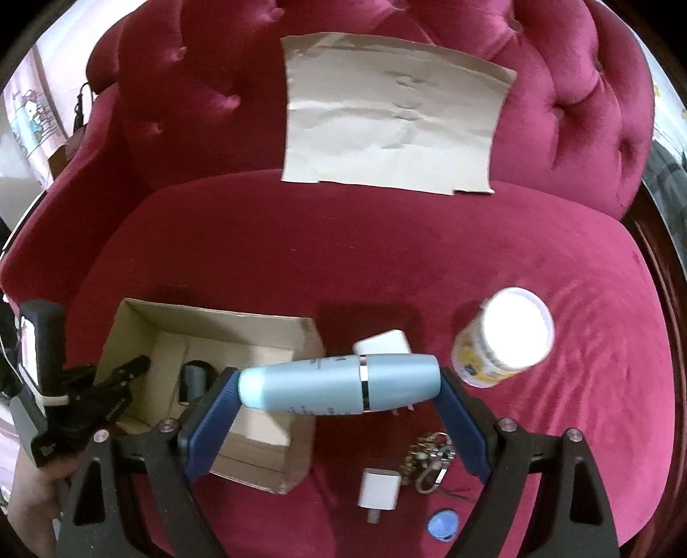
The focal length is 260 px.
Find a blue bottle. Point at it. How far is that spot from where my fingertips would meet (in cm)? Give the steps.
Where the fingertips would meet: pixel (340, 371), depth ≈ 12.9 cm
Blue bottle: pixel (339, 384), depth ≈ 9.8 cm
Ahead = object depth - fingertip depth = 9.8 - 12.9 = -3.1 cm
Right of the fingertips ≈ -0.1 cm
Down from the fingertips ≈ -0.3 cm
Straight-line distance = sqrt(ahead^2 + right^2 + down^2) = sqrt((-3.1)^2 + (-0.1)^2 + (-0.3)^2) = 3.1 cm
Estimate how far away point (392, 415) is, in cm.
19.8
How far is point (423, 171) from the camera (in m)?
0.320
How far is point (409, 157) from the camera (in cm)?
32.2
